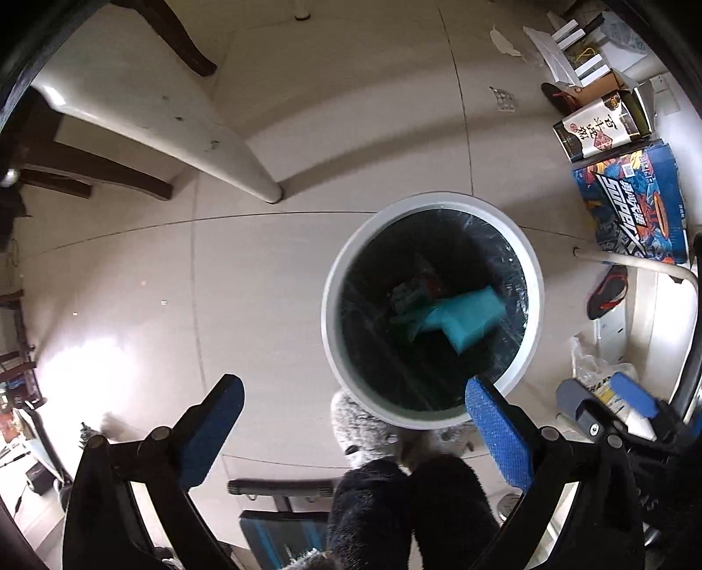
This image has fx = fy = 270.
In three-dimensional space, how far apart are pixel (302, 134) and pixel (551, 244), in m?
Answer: Just about 0.610 meters.
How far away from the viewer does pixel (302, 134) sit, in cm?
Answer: About 46.7 centimeters.
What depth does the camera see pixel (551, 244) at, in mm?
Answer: Estimated at 502 millimeters.
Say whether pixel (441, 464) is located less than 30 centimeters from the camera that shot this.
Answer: no
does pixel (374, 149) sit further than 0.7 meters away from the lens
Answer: no
